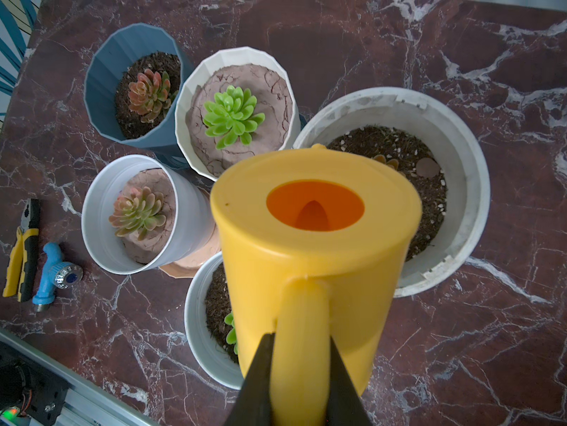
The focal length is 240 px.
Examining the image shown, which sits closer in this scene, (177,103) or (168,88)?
(177,103)

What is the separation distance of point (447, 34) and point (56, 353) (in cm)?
80.2

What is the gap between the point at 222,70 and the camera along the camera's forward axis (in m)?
0.28

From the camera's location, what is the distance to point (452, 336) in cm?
29.8

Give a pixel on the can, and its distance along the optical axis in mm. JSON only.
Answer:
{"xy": [313, 258], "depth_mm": 74}

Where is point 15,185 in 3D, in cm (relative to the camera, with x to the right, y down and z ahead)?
(-53.0, -5.1, 50.9)

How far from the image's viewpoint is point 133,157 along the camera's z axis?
295mm

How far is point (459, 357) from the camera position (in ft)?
0.96

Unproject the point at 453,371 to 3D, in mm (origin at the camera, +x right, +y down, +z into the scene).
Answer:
(219, 189, 295)

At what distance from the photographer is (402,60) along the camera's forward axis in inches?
13.05

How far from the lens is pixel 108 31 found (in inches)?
18.67

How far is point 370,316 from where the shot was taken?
9.7 centimetres

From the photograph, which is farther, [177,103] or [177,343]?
[177,343]

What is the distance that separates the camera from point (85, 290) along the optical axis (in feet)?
1.48

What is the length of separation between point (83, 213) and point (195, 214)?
129 mm

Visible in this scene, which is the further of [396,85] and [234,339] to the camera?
[396,85]

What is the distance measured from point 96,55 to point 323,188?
14.03 inches

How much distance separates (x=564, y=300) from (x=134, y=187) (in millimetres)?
549
